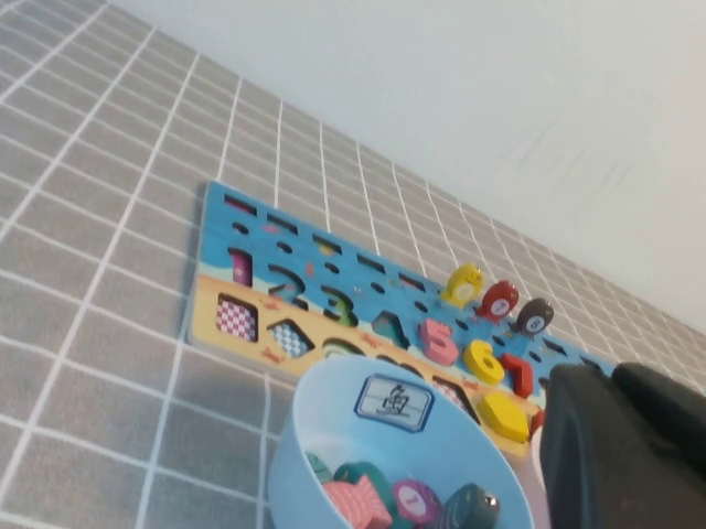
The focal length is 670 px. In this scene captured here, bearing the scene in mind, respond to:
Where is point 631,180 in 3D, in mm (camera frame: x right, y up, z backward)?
(348, 116, -851)

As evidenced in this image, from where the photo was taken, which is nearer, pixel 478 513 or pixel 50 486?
pixel 50 486

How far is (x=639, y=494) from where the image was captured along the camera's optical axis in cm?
6.6

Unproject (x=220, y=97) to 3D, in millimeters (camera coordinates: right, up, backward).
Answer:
(-131, 169, -652)

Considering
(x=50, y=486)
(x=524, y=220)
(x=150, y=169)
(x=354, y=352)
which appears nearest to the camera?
(x=50, y=486)

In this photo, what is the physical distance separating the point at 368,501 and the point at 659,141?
2.315 ft

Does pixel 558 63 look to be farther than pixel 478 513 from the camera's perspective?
Yes

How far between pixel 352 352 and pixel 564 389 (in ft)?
0.979

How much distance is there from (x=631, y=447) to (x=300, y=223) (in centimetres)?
43.8

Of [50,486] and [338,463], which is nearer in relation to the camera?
[50,486]

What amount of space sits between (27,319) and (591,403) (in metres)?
0.265

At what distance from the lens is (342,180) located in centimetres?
66.2

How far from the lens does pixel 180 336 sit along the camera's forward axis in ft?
1.104

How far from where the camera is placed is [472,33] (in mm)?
731

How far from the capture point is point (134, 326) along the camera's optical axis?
32.5 centimetres

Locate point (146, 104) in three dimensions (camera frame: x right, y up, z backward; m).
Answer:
(-0.168, 0.135, -0.543)

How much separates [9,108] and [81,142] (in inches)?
1.80

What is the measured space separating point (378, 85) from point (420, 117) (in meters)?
0.063

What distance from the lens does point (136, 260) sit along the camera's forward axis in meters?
0.369

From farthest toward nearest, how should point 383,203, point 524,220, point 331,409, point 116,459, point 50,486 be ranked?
1. point 524,220
2. point 383,203
3. point 331,409
4. point 116,459
5. point 50,486

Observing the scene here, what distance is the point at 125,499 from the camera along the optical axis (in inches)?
9.78

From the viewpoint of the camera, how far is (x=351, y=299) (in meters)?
0.453

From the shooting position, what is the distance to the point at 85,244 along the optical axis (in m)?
0.357
